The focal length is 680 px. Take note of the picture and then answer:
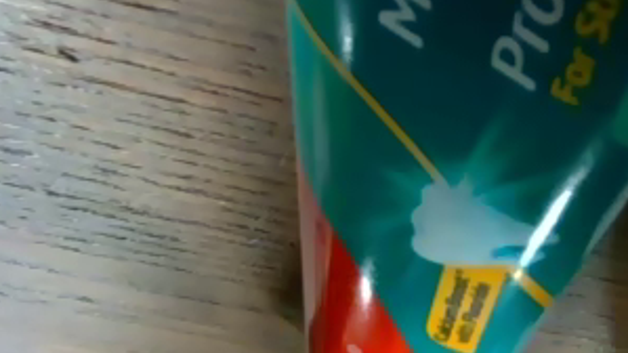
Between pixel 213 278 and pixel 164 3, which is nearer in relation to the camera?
pixel 164 3

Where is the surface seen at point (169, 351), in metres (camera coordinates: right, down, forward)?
(-0.023, 0.028, 0.118)

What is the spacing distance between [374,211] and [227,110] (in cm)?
2.4

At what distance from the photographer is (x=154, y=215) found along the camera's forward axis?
8.5cm

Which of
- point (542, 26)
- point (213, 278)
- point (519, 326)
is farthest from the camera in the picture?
point (213, 278)

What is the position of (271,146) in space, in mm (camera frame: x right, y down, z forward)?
(-4, -3, 70)

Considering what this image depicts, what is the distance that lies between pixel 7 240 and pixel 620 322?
80 millimetres

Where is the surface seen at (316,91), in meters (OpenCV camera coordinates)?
(0.000, -0.006, 0.045)

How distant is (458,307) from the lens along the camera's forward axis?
0.172 ft

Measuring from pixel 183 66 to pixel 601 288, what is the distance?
0.174ft

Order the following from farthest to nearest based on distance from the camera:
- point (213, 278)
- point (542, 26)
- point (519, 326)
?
point (213, 278)
point (519, 326)
point (542, 26)

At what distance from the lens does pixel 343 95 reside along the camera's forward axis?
43 mm

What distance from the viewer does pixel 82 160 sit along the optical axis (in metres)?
0.080

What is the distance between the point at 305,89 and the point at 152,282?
6.1 cm

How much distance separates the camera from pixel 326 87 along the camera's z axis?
0.044 metres

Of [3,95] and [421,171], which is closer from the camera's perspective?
[421,171]

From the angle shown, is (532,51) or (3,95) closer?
(532,51)

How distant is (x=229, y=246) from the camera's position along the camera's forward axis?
0.088 meters

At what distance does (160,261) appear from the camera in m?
0.094

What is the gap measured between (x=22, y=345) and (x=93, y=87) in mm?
75

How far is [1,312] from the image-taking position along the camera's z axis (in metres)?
0.118

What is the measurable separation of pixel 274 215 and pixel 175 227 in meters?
0.014

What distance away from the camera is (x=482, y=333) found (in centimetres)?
5.5
